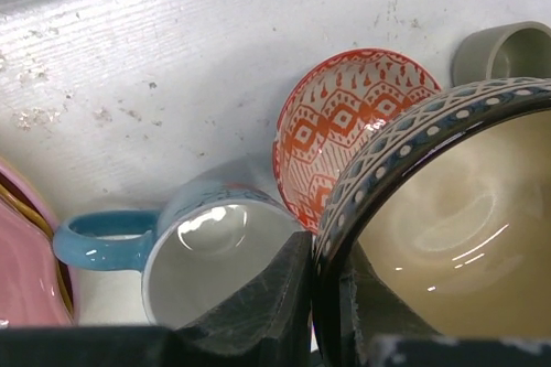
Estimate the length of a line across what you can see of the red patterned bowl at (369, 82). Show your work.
Real span ≈ 10.5 cm
Opposite edges: (279, 189), (398, 53)
Span in pixels = √((398 - 279)² + (189 - 53)²) = 181 px
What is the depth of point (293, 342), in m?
0.078
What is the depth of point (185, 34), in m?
0.282
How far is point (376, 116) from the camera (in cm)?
32.7
